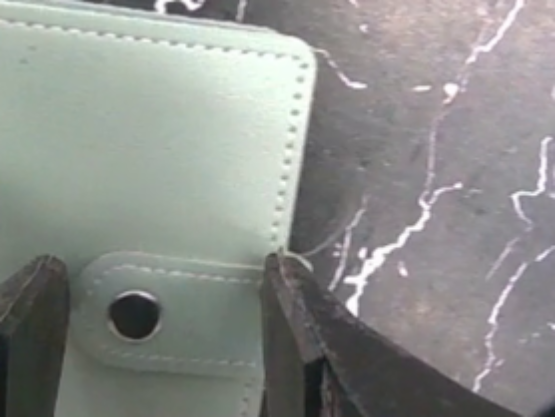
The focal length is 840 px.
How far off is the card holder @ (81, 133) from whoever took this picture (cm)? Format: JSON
{"value_cm": 14}
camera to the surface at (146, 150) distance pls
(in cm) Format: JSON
{"value_cm": 15}
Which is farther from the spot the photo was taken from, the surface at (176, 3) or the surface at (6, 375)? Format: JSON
{"value": "surface at (176, 3)"}
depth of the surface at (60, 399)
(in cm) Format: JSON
{"value_cm": 16}
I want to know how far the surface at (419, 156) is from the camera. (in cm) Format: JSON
{"value_cm": 16}
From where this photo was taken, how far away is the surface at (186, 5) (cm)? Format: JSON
{"value_cm": 15}
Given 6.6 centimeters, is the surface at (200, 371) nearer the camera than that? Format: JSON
{"value": false}
